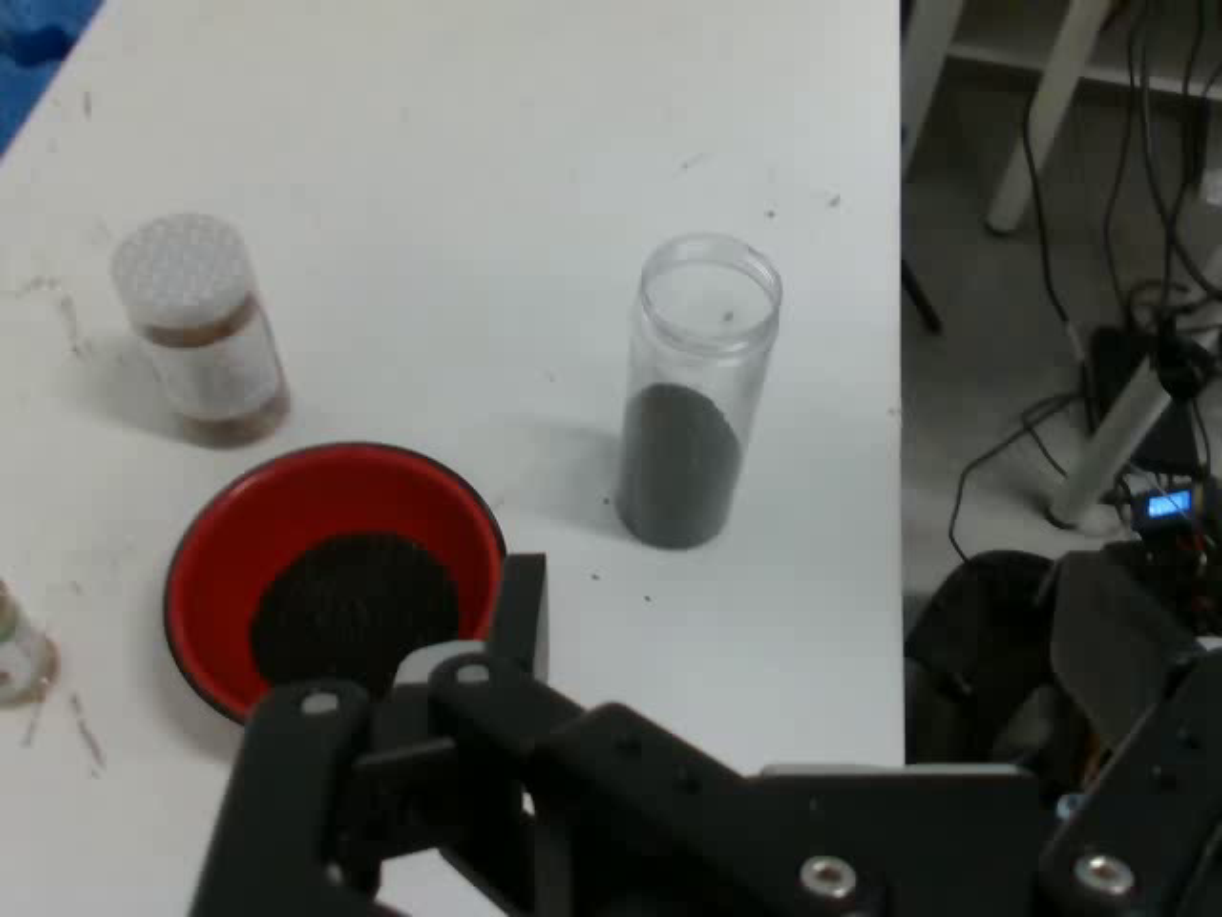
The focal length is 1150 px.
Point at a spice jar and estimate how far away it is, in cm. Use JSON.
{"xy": [184, 276], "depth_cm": 56.3}
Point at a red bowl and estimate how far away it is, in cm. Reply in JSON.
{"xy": [312, 495], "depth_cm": 58.5}
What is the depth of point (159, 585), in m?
0.597
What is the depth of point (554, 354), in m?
0.699
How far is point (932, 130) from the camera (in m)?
1.647
